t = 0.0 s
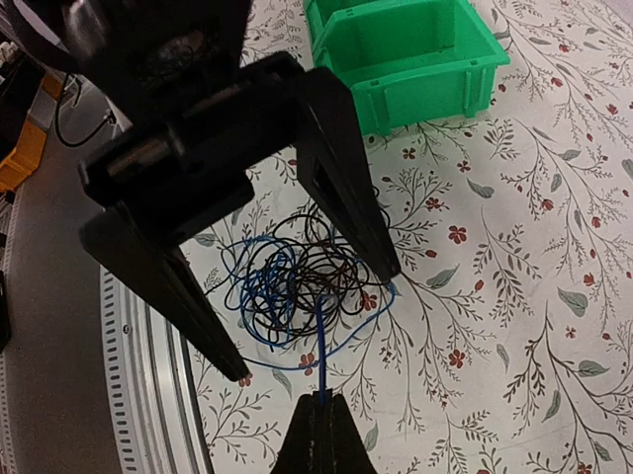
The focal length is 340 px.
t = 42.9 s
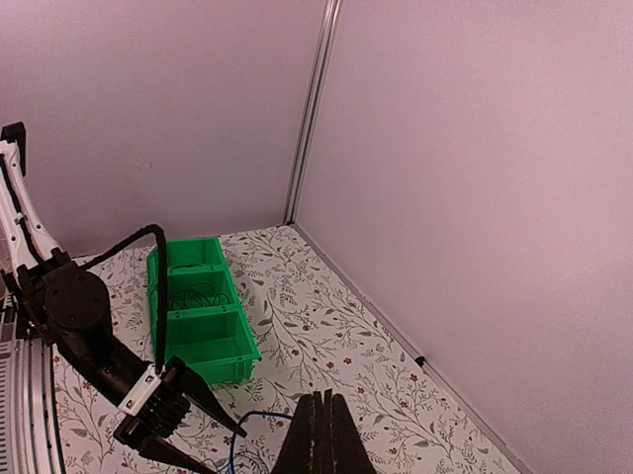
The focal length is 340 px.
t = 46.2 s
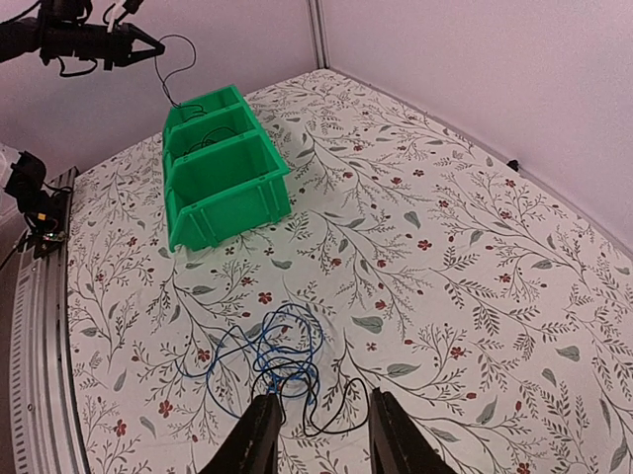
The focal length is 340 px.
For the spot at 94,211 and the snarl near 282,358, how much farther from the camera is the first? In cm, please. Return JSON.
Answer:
{"result_cm": 22.0}
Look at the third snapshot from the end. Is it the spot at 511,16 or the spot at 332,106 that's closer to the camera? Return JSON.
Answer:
{"result": "spot at 332,106"}
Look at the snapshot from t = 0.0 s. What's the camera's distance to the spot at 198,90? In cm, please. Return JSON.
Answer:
{"result_cm": 11.6}
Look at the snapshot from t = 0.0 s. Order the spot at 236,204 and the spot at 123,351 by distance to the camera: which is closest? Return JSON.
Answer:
{"result": "spot at 236,204"}
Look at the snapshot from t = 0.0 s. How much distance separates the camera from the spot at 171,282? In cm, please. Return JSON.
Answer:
{"result_cm": 10.8}
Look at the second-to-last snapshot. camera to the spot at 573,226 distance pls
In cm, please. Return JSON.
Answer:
{"result_cm": 41.5}
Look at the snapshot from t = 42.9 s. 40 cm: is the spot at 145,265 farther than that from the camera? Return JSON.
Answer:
{"result": true}
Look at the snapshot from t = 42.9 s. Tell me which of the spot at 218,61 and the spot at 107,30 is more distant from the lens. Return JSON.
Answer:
{"result": "spot at 218,61"}
